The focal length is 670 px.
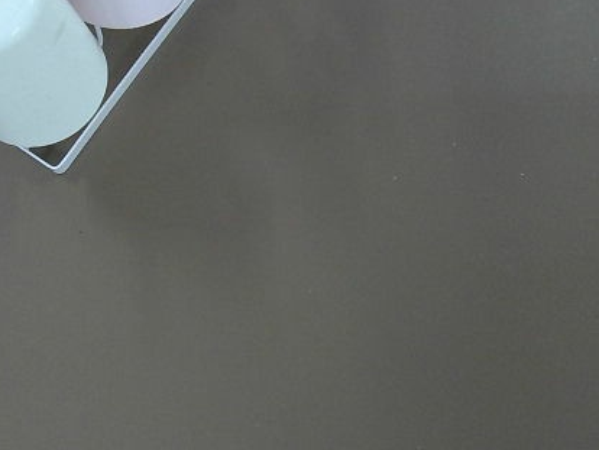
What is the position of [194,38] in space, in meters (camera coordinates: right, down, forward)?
(-0.069, -0.124, 0.441)

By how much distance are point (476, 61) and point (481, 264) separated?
0.136 meters

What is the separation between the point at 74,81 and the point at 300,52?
0.179 m

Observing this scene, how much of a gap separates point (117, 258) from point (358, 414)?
0.179 metres

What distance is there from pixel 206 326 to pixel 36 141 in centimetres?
15.5

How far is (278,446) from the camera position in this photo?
413 millimetres

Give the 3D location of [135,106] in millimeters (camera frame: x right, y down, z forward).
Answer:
(-107, -77, 431)

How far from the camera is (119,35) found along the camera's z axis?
17.15 inches

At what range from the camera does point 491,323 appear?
44.0 centimetres

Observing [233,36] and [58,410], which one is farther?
[233,36]

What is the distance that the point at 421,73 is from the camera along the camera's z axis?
0.457m

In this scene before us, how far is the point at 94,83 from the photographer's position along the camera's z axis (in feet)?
1.085

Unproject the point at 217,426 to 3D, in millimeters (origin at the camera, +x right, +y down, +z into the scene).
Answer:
(-50, 123, 410)

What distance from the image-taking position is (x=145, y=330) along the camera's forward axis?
16.24 inches

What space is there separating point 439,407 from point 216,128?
226 mm

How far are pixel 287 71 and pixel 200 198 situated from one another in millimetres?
103

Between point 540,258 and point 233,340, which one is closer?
point 233,340

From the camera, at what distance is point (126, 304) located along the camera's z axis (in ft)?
1.356

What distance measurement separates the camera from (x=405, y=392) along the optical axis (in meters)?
0.427

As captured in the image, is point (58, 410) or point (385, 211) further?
point (385, 211)

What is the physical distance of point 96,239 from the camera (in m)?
0.416
